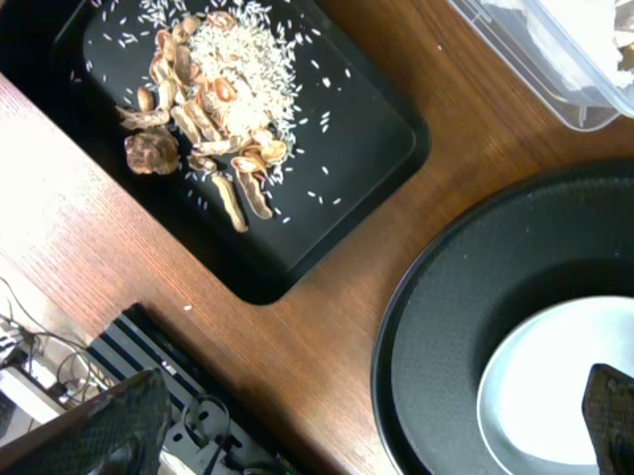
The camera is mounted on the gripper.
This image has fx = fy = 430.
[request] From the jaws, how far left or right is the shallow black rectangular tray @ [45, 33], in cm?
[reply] 25.0 to the left
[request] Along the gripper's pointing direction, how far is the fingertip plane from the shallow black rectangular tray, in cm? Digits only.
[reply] 28.0
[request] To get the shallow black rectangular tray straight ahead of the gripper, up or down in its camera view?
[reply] up
